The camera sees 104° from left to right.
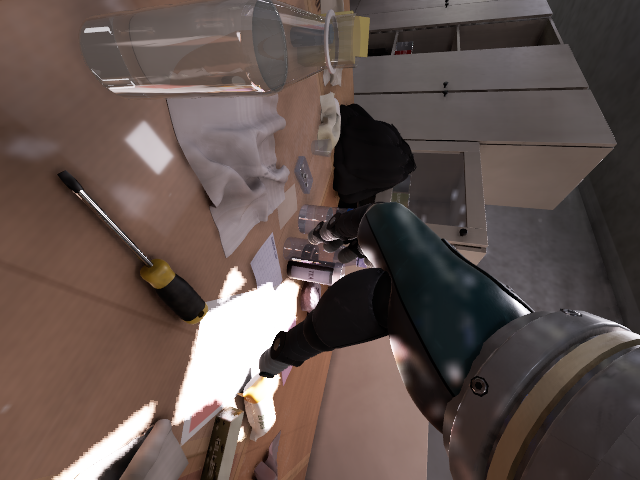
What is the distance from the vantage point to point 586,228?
10.296 ft

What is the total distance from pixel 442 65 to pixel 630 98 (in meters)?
2.994

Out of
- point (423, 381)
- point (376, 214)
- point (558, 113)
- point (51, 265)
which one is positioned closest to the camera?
point (423, 381)

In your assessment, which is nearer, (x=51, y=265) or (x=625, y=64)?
(x=51, y=265)

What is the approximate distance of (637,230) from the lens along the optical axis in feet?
8.349

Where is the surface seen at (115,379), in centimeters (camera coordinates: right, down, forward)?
(-21.0, 14.3, 25.7)

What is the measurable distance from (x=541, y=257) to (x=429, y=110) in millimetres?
2791

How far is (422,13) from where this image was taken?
2.128 meters

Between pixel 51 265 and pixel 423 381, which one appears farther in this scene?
pixel 51 265

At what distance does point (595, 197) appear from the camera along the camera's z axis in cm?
313.7

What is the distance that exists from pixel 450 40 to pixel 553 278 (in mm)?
2777

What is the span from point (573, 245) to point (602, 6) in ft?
11.283

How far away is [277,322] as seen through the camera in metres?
0.644

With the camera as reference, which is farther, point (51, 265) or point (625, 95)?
point (625, 95)

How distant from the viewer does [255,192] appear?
413 millimetres

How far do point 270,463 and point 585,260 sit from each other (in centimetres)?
398.4

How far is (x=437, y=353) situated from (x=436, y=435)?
10.090 feet

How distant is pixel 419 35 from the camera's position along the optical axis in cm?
204.9

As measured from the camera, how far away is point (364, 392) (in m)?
1.419

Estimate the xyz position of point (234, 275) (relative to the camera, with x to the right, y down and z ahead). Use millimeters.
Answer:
(-149, 62, 436)

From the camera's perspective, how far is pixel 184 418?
1.190ft

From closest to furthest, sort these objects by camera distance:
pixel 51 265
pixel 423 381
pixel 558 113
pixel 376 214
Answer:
1. pixel 423 381
2. pixel 376 214
3. pixel 51 265
4. pixel 558 113

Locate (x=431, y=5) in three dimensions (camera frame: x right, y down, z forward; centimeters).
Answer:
(97.6, -205.2, 218.5)
